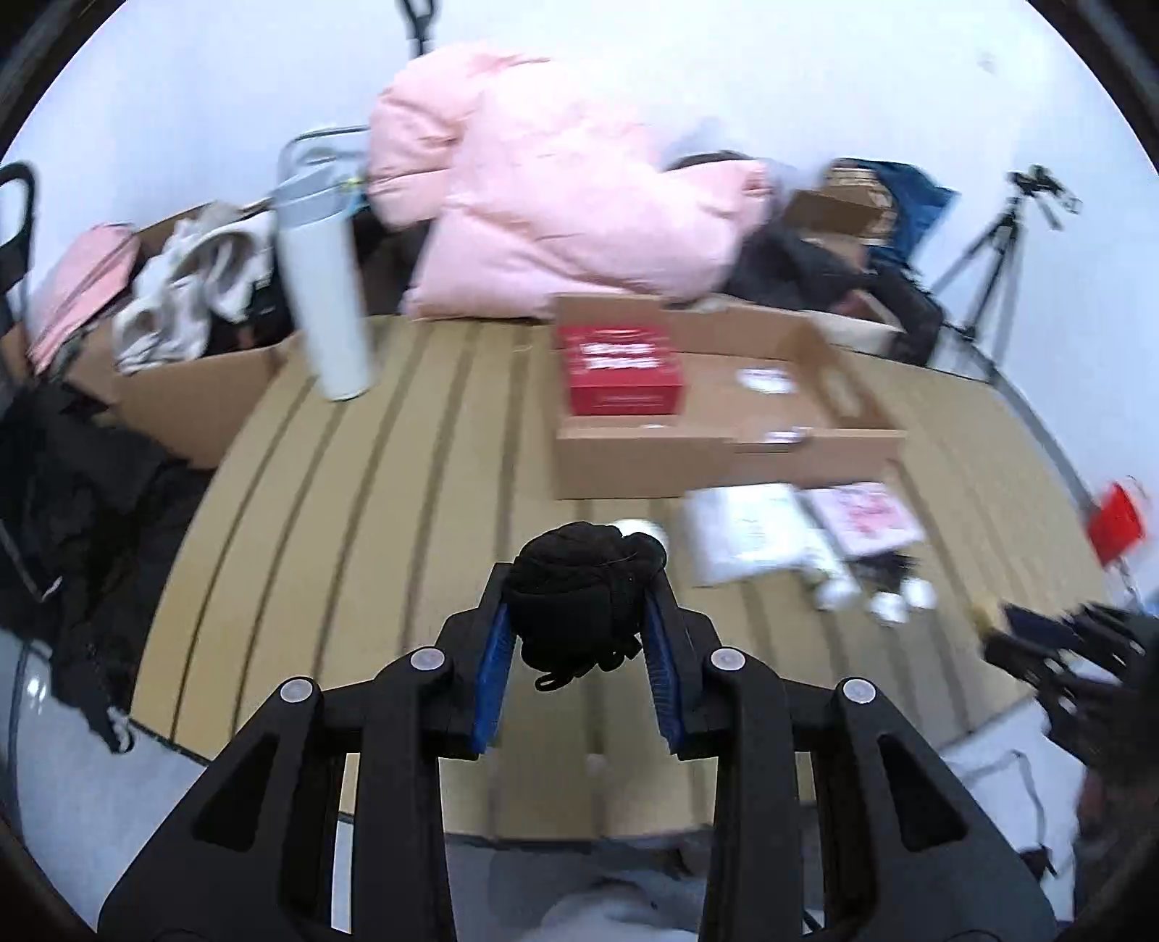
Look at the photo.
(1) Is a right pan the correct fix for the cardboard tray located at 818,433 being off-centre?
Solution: yes
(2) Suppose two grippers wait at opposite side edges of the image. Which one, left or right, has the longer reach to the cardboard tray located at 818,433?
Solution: left
